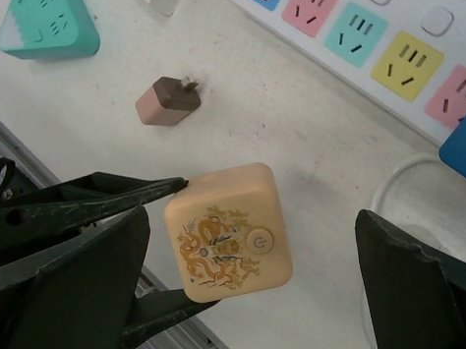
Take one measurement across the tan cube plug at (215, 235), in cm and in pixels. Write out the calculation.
Real size ≈ 5.5 cm
Edges: (172, 245), (283, 221)
Size in pixels = √((283 − 172)² + (245 − 221)²) = 114 px
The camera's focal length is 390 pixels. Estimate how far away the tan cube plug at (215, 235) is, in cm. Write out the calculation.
Depth = focal length × real size / size in pixels = 390 × 5.5 / 114 = 18.8 cm
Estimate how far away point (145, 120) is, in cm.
35.4
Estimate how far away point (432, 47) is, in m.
0.235
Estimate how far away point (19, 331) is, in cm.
7.2
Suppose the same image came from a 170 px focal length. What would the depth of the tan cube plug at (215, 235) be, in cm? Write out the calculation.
Depth = focal length × real size / size in pixels = 170 × 5.5 / 114 = 8.2 cm
